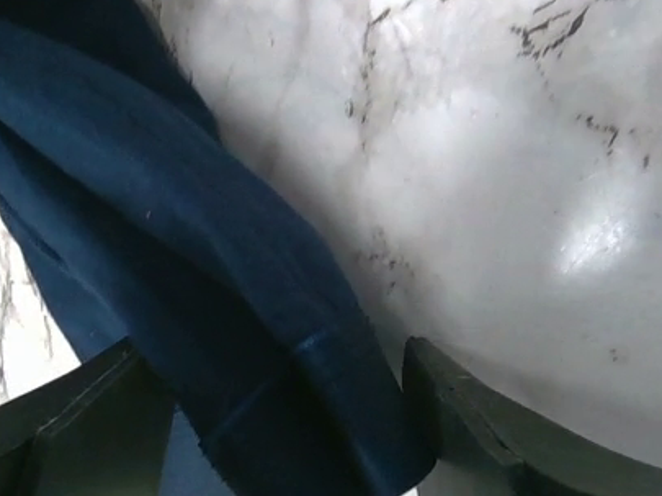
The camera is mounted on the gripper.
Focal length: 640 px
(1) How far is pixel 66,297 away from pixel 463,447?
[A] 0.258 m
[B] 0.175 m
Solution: B
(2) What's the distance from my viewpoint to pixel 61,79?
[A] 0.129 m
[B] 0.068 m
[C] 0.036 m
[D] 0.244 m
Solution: A
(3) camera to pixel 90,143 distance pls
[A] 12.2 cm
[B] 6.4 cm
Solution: A
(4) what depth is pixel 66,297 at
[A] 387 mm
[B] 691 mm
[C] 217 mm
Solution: C
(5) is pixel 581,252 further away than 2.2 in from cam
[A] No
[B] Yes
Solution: B
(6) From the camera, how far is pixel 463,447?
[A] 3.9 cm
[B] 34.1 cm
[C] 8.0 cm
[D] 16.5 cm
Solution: C
